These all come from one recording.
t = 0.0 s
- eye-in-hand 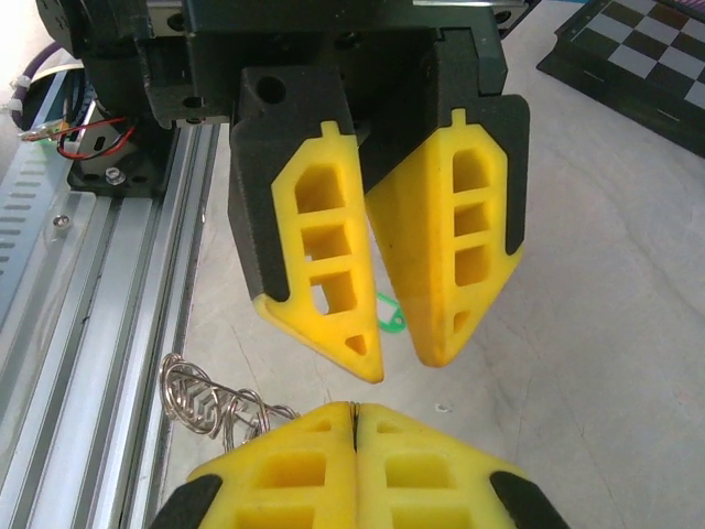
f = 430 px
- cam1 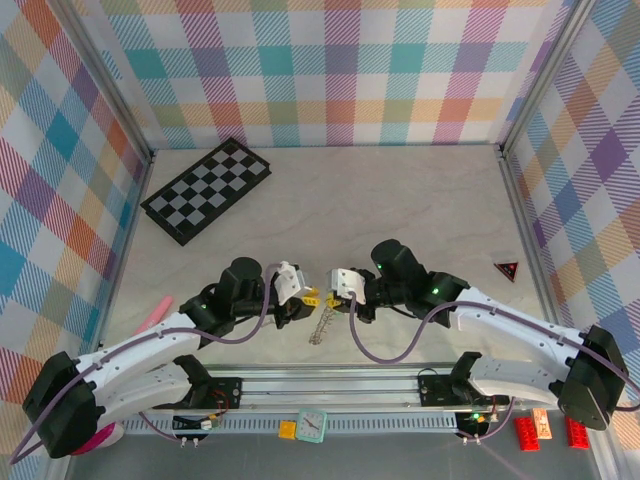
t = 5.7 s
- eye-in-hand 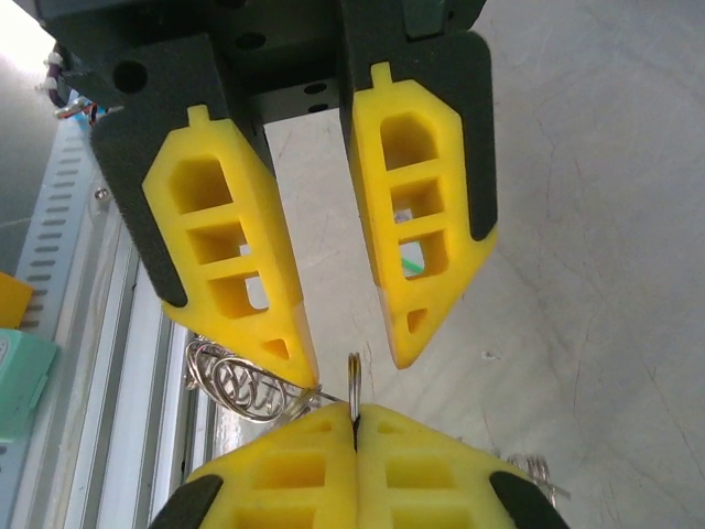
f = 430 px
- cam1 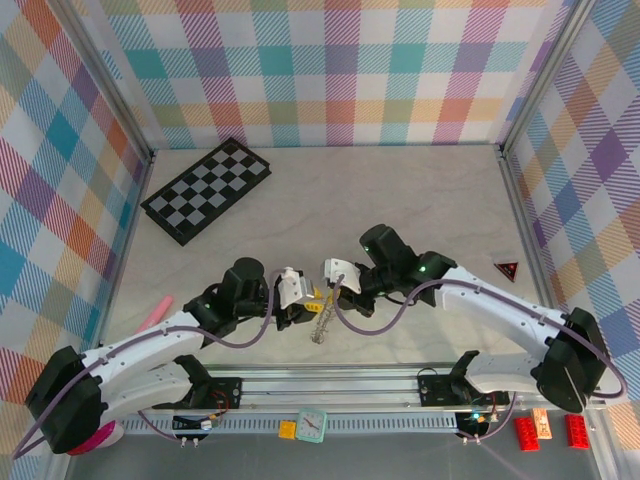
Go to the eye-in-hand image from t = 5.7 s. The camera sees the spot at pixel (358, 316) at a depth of 0.271 m.
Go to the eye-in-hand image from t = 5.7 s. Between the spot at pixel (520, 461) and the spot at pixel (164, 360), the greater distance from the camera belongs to the spot at pixel (164, 360).
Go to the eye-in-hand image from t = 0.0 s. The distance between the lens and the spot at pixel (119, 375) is 0.262 m.
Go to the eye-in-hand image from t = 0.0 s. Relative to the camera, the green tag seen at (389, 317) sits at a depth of 0.299 m.
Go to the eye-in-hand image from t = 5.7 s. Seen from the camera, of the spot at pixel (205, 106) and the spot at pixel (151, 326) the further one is the spot at pixel (151, 326).
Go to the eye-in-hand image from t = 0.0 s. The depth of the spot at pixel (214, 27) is 0.083 m.
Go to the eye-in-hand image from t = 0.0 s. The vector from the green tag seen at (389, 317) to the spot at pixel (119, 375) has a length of 0.175 m.
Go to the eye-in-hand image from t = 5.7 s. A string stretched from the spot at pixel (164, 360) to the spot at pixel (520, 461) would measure 0.217 m.
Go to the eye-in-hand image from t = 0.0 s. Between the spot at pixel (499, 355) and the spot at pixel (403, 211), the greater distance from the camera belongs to the spot at pixel (499, 355).
